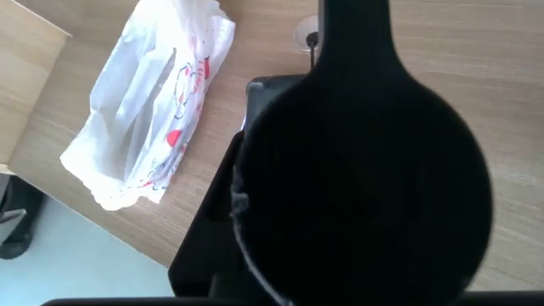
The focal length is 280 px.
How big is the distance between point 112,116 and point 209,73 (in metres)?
0.20

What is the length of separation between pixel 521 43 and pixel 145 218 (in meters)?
0.54

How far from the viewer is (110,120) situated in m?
0.48

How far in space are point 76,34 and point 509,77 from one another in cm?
80.0

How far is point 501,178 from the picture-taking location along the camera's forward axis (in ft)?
0.92

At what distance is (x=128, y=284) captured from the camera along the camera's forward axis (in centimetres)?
123.8

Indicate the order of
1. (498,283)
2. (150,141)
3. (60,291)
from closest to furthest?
(498,283), (150,141), (60,291)

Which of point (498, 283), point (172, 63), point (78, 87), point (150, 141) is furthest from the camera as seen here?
point (78, 87)

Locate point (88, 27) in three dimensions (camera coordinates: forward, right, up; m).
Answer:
(0.621, -0.411, 0.281)

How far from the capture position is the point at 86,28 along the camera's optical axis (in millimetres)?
624

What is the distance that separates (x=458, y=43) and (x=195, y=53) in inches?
13.15

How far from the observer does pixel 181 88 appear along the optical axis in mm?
382

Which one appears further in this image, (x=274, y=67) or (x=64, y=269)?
(x=64, y=269)

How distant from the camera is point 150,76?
479 millimetres

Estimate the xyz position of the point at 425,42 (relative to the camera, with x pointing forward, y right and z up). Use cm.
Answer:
(34.3, 19.1, 13.6)

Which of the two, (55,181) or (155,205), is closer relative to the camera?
(155,205)

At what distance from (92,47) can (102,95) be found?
7.40 inches

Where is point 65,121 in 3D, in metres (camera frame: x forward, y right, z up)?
(0.568, -0.425, 0.064)

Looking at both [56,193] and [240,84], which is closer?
[240,84]

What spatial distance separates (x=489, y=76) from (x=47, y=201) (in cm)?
200.2

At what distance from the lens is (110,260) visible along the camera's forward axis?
130.7 centimetres

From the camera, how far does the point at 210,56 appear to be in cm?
42.4

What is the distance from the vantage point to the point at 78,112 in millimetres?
559
